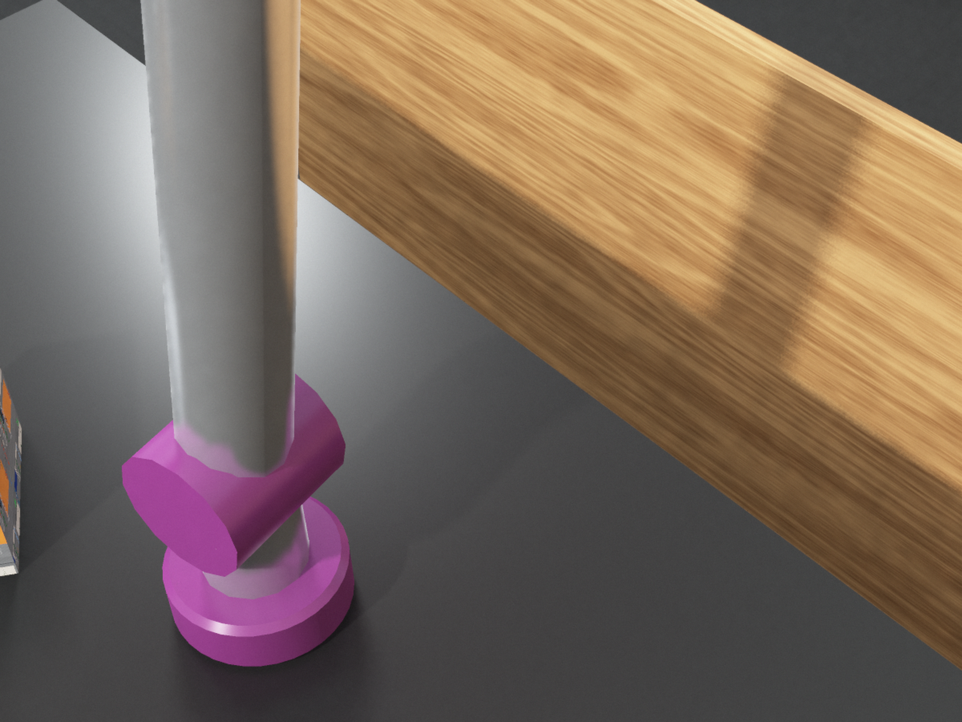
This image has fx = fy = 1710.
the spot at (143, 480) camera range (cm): 84.2
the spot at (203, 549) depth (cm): 85.0
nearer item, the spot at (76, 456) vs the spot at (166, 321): spot at (166, 321)
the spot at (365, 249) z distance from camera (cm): 114.0
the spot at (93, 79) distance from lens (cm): 128.8
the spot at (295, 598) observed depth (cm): 89.8
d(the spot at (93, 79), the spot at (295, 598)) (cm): 55.0
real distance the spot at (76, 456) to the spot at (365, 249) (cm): 24.1
